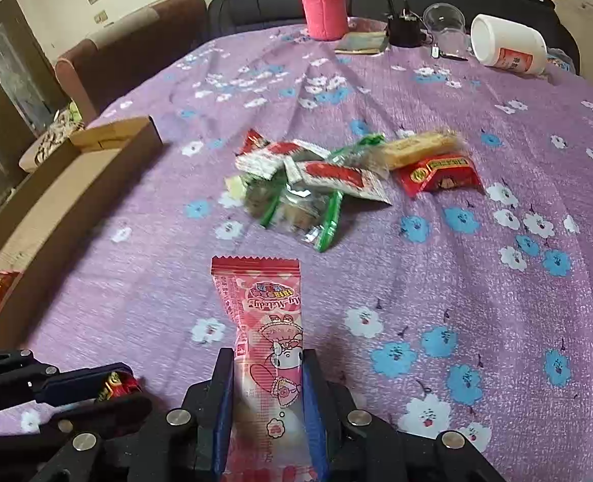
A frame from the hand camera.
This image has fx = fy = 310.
Q1. depth of the point at [277, 323]
A1. roughly 116 mm

Q2. Is the point at [407, 160] less than 88 mm from the camera? Write 1 for yes and 0 for no.
A2. 0

Q3. Find the distance between the point at [481, 182] and the camera.
A3. roughly 208 mm

Q4. depth from camera for the point at [379, 122]
A4. roughly 271 mm

Q5. Estimate the distance that separates the point at [379, 122] and the point at [430, 104].
A5. roughly 79 mm

Q6. If I'm looking through this camera, how far away is the point at [492, 112]?
A6. roughly 274 mm

Q7. Measure how far the point at [410, 110] and the point at [277, 323] are from each other.
A7. roughly 268 mm

Q8. How far apart, point to point, are the point at [407, 160] and the point at [481, 182]?
A8. roughly 62 mm

